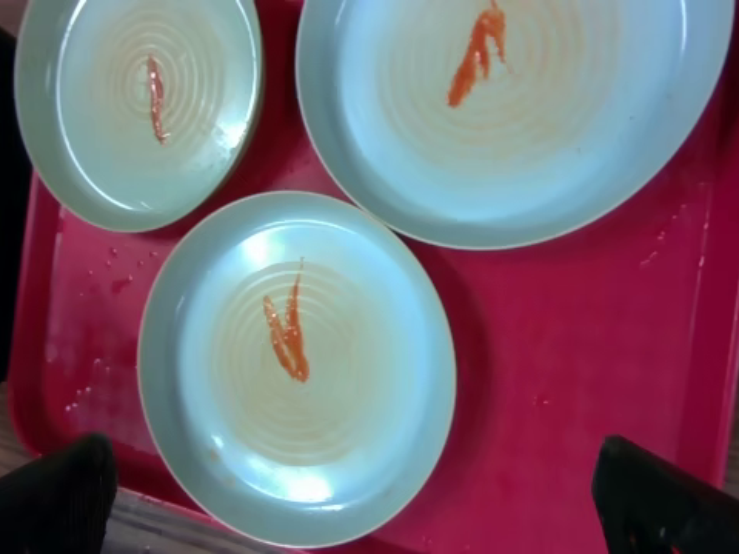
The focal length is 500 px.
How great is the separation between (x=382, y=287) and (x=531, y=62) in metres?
0.13

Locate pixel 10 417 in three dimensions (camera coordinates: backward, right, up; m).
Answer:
(-0.324, -0.240, -0.094)

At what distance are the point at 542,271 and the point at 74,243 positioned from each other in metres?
0.30

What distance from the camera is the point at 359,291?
26.3 cm

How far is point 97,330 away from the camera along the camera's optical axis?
324mm

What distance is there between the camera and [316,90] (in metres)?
0.25

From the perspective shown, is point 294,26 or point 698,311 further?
point 294,26

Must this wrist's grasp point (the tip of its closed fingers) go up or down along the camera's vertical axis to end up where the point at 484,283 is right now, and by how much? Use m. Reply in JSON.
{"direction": "up", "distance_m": 0.031}

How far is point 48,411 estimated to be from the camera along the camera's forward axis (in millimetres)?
334

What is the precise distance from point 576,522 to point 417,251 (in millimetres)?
146

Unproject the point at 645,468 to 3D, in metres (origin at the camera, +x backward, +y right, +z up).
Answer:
(-0.081, 0.044, -0.031)

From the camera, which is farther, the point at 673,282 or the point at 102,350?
the point at 102,350

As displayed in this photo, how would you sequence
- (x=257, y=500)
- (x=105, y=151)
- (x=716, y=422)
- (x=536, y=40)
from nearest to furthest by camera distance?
(x=716, y=422) < (x=536, y=40) < (x=257, y=500) < (x=105, y=151)

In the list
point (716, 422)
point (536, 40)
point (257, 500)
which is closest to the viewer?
point (716, 422)

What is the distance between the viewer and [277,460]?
27.6cm

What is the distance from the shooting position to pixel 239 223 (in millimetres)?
275

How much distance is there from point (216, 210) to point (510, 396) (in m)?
0.20

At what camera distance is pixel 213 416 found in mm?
290

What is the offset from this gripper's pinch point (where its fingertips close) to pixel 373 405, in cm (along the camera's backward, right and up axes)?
(-16.5, 0.5, -3.2)

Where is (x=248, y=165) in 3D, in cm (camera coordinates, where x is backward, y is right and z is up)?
(-29.3, -7.1, 6.6)

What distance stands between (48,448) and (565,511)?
1.042 ft

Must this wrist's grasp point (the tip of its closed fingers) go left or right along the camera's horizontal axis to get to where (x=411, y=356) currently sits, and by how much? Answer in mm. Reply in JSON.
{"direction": "right", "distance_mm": 24}

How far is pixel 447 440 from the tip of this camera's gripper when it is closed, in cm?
16.6

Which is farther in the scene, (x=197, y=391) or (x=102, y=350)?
(x=102, y=350)

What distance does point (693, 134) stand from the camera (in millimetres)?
220

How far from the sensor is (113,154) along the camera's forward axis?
1.039 ft

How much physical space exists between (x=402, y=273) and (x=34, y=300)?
261 millimetres
